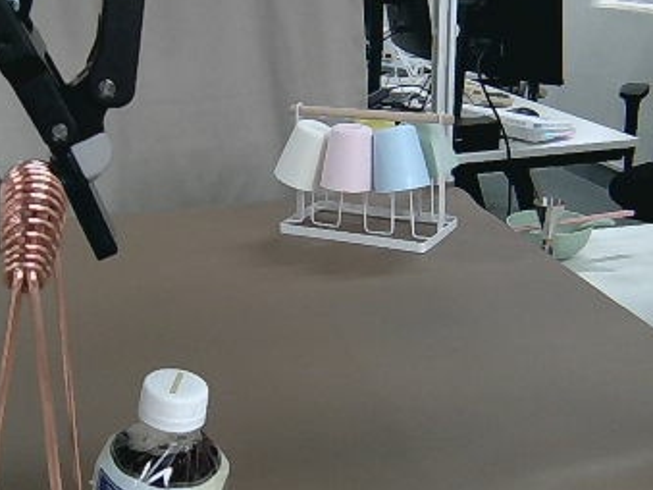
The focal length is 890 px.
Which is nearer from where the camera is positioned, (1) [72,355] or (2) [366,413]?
(2) [366,413]

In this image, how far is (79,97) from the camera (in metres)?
0.261

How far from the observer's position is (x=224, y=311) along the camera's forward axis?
1.036 metres

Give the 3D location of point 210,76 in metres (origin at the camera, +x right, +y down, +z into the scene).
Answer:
(-0.257, -0.375, 1.977)

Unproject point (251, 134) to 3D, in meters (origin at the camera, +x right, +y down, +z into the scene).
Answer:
(-0.172, -0.253, 2.035)

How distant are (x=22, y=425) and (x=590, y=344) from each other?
0.569 meters

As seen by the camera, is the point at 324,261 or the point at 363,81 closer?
the point at 324,261

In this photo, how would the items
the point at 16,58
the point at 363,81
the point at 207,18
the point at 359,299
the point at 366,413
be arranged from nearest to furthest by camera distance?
the point at 16,58
the point at 366,413
the point at 359,299
the point at 207,18
the point at 363,81

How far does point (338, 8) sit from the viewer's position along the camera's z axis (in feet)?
6.574

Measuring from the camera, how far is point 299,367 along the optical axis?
89.7 cm

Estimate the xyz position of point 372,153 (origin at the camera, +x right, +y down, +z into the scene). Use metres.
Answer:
(0.061, -0.123, 1.213)

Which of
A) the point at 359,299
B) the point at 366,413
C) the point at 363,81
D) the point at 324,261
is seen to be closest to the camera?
the point at 366,413

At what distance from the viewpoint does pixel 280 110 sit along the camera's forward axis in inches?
80.25

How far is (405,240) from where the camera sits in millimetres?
1247

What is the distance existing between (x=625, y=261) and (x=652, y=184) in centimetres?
161.1

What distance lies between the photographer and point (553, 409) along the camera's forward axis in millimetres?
812

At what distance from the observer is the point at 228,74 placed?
1.985 m

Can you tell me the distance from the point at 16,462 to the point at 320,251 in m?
0.587

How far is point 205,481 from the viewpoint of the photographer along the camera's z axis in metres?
0.394

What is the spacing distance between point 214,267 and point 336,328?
26.1 centimetres

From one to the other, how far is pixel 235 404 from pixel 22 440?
0.196m

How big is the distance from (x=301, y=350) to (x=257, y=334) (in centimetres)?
6.4

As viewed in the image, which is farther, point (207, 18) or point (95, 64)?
point (207, 18)
